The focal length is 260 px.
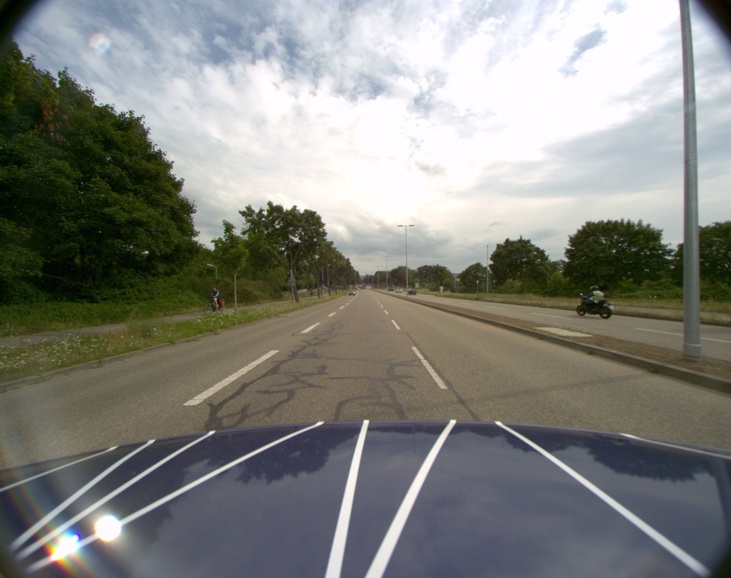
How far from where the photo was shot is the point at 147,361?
6943mm

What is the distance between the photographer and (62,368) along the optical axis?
584 centimetres

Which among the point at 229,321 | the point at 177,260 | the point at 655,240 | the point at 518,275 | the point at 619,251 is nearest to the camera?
the point at 229,321

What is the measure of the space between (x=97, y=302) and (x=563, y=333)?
2065 cm

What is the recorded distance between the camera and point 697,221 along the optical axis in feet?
13.9

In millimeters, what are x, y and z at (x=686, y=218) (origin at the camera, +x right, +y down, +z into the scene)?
(5437, -1249, 4371)

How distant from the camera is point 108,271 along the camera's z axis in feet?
59.2

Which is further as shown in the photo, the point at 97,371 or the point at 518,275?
the point at 518,275

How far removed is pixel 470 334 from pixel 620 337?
4.58m

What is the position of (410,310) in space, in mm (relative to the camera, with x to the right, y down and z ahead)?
(3194, 1382, 18798)

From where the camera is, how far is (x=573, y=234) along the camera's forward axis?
41616 millimetres

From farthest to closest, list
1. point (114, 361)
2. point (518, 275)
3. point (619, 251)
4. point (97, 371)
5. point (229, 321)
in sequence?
point (518, 275) → point (619, 251) → point (229, 321) → point (114, 361) → point (97, 371)

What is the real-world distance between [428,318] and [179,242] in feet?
54.6

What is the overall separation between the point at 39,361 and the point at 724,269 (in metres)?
57.1

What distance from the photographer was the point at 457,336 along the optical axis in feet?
28.6

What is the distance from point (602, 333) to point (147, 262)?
2389cm

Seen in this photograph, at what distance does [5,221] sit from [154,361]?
40.2 feet

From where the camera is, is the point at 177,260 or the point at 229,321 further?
the point at 177,260

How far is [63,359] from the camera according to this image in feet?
21.0

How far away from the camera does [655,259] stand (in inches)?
1351

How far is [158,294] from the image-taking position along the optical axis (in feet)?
53.3

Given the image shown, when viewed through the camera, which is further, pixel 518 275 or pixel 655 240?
pixel 518 275

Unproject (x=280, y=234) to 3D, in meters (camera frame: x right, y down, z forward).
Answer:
(-7.97, -5.29, 23.62)
